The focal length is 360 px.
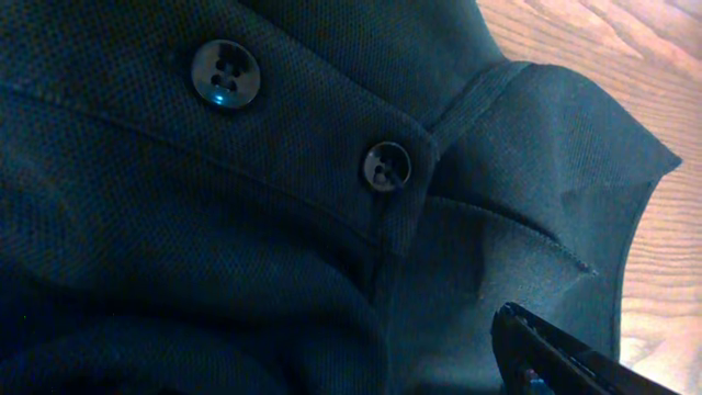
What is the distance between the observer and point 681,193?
0.806ft

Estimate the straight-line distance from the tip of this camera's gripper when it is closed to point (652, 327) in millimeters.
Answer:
239

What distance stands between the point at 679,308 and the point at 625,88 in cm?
15.5

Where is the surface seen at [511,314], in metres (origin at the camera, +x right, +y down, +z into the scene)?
(0.042, 0.031, 0.093)

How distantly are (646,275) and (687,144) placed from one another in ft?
0.341

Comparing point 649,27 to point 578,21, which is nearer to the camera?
point 578,21

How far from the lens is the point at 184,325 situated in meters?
0.068

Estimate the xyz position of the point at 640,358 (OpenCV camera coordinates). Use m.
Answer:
(0.179, 0.100, 0.220)

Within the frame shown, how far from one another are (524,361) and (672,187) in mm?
239

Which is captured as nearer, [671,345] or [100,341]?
[100,341]

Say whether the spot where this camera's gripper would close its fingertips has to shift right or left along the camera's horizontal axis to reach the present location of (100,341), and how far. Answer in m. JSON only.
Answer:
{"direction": "left", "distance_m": 0.041}

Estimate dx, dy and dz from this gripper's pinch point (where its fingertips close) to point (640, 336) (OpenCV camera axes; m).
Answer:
(0.180, 0.053, 0.125)

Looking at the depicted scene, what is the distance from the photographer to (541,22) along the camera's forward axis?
18.8 centimetres

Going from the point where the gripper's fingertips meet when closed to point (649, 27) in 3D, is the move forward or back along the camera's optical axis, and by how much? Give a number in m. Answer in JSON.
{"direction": "forward", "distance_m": 0.138}

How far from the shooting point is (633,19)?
22.6 cm

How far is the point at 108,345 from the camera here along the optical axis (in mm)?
59

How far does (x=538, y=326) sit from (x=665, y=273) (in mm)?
224

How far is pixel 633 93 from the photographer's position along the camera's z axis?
224 mm

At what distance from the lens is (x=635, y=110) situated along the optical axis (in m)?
0.225

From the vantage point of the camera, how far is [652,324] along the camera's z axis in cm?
22.7

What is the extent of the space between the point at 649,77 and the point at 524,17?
11.8cm

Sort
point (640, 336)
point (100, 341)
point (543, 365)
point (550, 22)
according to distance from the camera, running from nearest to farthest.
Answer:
point (100, 341), point (543, 365), point (550, 22), point (640, 336)

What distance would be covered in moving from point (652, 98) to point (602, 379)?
249mm

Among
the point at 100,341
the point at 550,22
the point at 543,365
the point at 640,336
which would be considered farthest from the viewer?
the point at 640,336

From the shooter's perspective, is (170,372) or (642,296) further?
(642,296)

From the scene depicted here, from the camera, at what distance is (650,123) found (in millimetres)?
232

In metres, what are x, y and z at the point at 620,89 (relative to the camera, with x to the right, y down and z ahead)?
(0.164, -0.067, 0.217)
